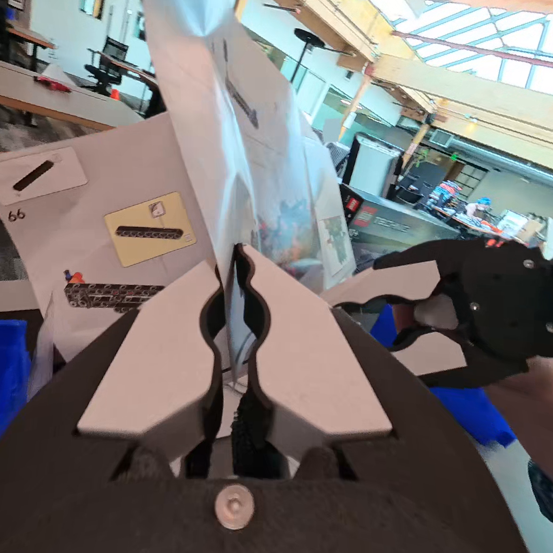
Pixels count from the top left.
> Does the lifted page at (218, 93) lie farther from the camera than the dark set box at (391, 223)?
No
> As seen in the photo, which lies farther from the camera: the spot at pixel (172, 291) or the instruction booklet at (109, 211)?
instruction booklet at (109, 211)
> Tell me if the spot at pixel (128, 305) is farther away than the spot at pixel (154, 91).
No
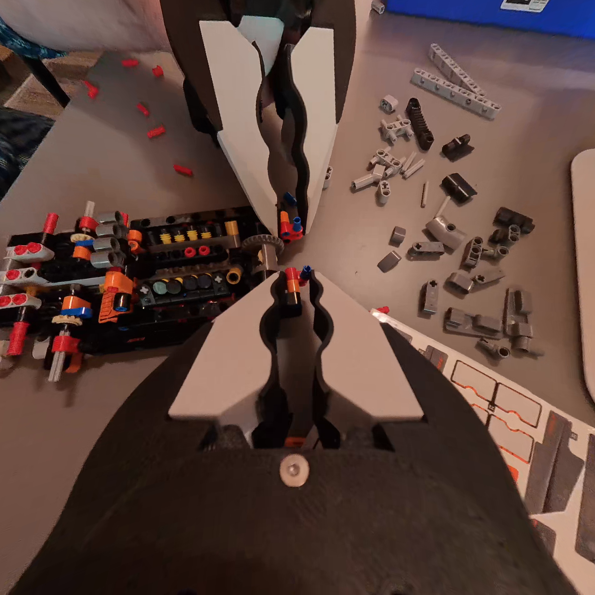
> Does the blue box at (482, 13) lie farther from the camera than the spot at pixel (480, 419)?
Yes
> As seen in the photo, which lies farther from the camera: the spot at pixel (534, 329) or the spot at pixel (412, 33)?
spot at pixel (412, 33)
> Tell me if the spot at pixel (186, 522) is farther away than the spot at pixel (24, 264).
No
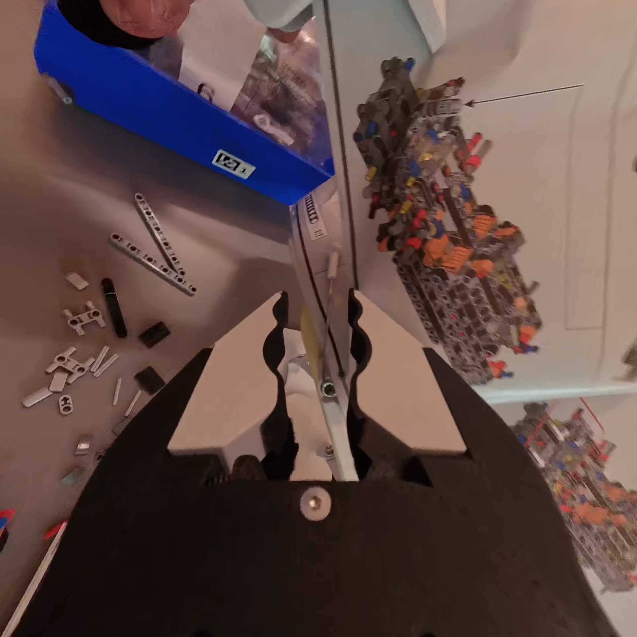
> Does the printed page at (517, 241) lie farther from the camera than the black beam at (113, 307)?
No
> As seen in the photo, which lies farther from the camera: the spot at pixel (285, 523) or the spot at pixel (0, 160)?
spot at pixel (0, 160)
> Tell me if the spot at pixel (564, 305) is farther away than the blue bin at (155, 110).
No
